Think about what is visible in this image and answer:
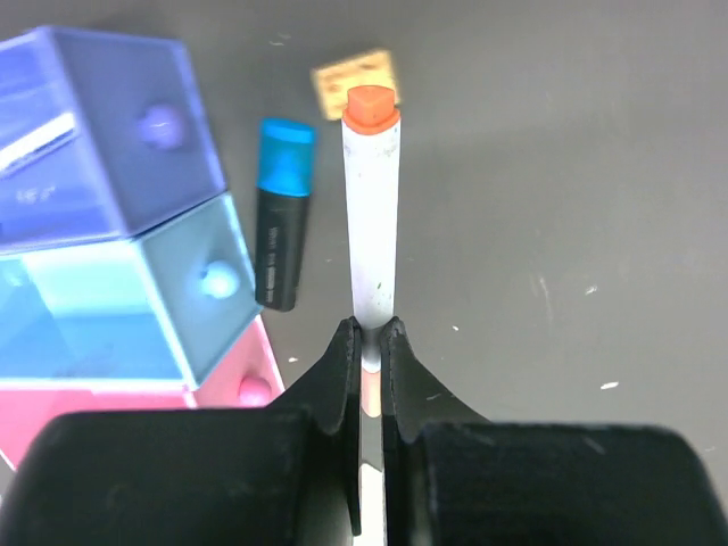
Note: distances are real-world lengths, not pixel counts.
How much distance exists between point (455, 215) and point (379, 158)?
0.130 metres

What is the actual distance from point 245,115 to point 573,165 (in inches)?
6.20

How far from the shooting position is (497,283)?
231 millimetres

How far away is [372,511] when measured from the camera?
1.078 feet

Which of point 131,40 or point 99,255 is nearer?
point 131,40

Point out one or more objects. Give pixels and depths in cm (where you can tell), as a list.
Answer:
- purple bin [91, 125]: 15.8 cm
- tiny tan block [355, 80]
- blue cap [286, 157]: 20.9 cm
- orange cap [371, 109]: 9.1 cm

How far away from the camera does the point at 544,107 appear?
19.0cm

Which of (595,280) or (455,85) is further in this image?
(595,280)

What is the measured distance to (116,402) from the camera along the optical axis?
32.9 cm

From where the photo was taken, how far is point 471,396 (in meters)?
0.268

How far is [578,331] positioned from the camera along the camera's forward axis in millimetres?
234

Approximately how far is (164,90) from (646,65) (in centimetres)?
20.4

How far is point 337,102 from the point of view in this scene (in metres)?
0.196

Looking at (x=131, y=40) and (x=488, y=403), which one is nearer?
(x=131, y=40)

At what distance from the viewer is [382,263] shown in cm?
11.9

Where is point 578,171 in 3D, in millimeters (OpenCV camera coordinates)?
(94, -46, 198)

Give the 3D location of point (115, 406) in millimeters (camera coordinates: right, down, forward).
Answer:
(-189, 99, 328)

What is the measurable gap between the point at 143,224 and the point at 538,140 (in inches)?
6.75
